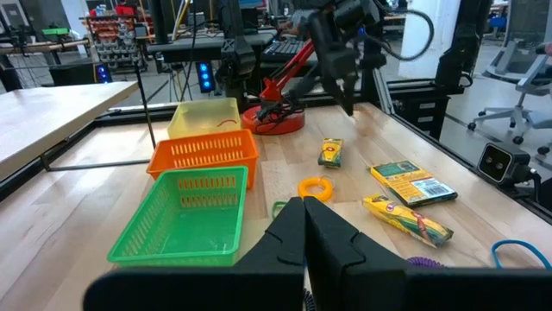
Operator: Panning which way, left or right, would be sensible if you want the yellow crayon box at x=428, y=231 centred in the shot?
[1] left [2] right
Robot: [2]
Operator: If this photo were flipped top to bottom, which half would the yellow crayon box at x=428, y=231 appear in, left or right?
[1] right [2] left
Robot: [1]
